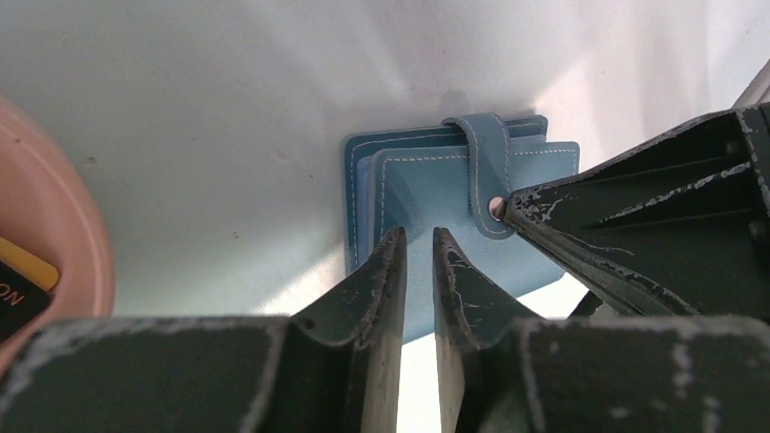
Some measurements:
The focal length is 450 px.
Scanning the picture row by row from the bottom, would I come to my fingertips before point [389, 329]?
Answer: no
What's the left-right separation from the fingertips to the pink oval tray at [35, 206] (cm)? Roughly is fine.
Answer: left: 8
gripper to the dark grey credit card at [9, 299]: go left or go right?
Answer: left
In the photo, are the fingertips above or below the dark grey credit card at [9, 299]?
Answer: above
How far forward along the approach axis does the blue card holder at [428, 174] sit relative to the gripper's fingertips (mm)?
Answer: 17
